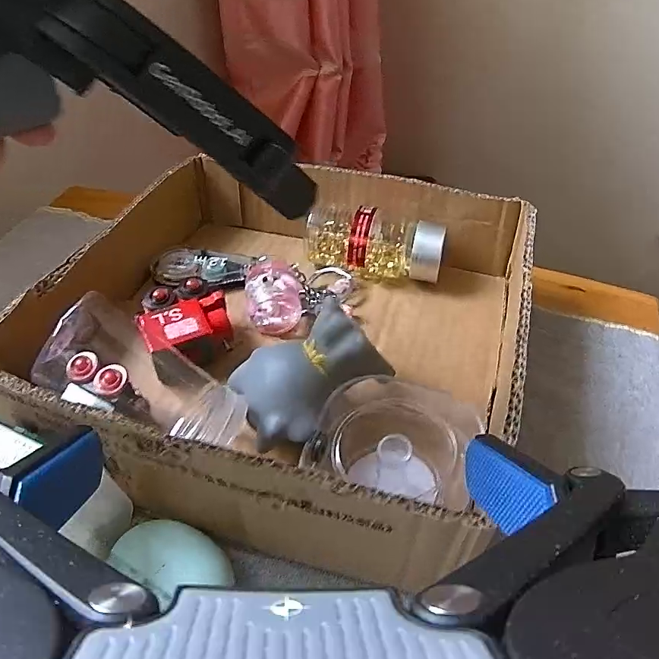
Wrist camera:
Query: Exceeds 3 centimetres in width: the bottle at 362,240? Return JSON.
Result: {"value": true}
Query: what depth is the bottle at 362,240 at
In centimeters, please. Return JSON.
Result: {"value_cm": 36.3}
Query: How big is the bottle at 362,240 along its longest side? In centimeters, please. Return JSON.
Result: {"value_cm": 9.1}
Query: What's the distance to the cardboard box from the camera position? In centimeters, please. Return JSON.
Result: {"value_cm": 34.1}
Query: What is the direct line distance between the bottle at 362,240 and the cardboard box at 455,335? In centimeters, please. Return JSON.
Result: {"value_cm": 8.6}
